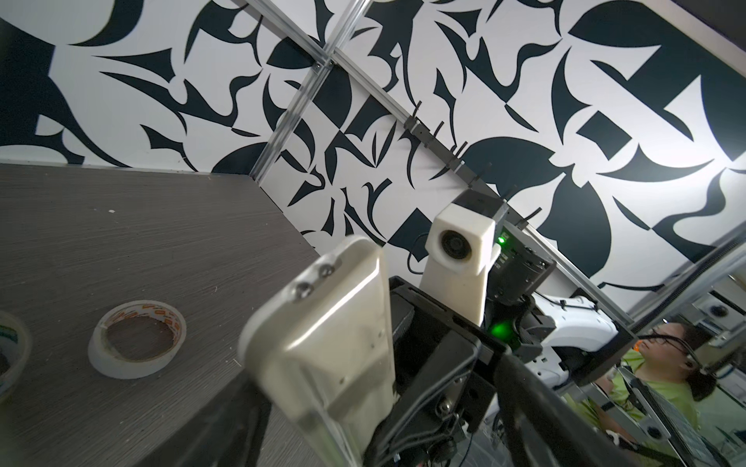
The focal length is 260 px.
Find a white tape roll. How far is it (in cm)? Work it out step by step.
Pixel: (112, 365)
Edges: (137, 301), (137, 378)
Span in pixels = 378 - 301 = 77 px
Actual span: about 9.4 cm
Distance = focal length * actual span / span in pixels = 260 * 9.4 / 77 = 31.7 cm
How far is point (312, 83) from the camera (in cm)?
78.8
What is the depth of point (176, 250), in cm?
48.0
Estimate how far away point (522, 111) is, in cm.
64.4
